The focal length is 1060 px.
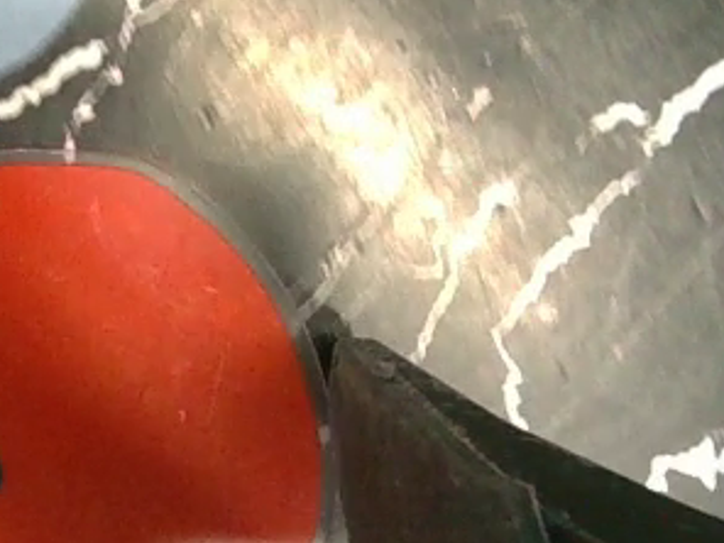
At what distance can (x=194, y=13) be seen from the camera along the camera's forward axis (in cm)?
14.3

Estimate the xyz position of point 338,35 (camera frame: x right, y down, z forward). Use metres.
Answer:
(-0.004, -0.032, 0.148)

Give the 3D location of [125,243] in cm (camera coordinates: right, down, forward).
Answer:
(-3.2, -0.4, 14.0)

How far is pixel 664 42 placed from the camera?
159mm

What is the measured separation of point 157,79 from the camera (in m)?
0.14

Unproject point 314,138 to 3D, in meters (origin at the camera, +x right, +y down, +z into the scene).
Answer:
(-0.007, -0.019, 0.150)

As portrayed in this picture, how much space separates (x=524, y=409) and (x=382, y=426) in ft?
0.15

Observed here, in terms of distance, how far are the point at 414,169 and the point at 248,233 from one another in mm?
25

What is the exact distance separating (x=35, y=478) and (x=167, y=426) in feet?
0.07

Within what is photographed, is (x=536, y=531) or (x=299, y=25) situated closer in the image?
(x=536, y=531)

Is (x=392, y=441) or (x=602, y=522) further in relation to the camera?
(x=392, y=441)

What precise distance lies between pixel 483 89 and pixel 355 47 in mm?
19

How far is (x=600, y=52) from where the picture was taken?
0.516 feet

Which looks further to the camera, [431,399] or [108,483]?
[108,483]

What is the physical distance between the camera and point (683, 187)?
16.4cm

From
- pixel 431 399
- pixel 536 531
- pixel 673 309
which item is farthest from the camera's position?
pixel 673 309

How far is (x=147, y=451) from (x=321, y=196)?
0.04 meters

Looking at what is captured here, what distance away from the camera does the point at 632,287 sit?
0.17 metres

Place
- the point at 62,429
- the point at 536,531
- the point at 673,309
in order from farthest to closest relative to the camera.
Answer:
1. the point at 673,309
2. the point at 62,429
3. the point at 536,531

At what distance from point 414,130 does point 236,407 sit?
0.05 meters

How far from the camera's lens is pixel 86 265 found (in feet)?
0.46

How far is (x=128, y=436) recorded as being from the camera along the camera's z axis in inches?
5.68

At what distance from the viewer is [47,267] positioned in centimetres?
13.8
